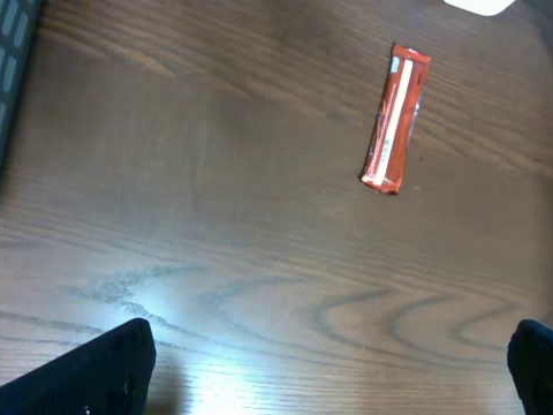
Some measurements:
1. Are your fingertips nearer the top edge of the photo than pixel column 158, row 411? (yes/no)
yes
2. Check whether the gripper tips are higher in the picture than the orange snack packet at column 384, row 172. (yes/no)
no
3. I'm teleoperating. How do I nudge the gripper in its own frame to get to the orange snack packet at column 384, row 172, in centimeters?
6.5 right, 8.4 down, 34.6 forward
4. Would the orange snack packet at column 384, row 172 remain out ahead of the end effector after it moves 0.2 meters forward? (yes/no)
yes
